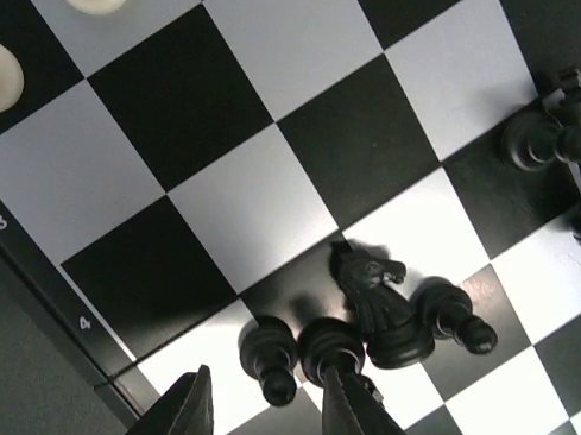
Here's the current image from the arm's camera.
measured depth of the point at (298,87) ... 4.5 in.
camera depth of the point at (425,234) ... 5.0 in.
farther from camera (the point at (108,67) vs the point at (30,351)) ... The point at (30,351).
